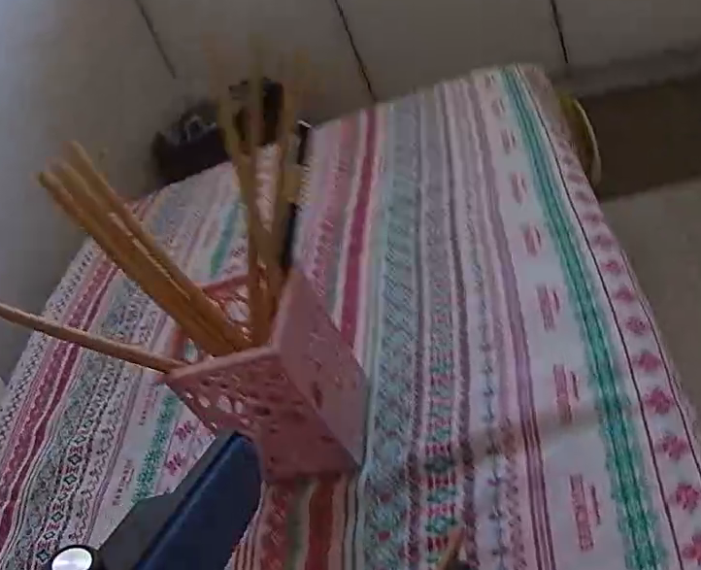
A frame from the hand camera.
### does the spot at (686,529) exceed 500 millimetres in distance from the camera
[A] Yes [B] No
B

### does the spot at (575,18) exceed 400 millimetres in distance from the camera
[A] No [B] Yes
B

### does the spot at (403,72) exceed 2100 millimetres in distance from the camera
[A] Yes [B] No
B

### does the spot at (621,362) exceed 200 millimetres in distance from the camera
[A] Yes [B] No
A

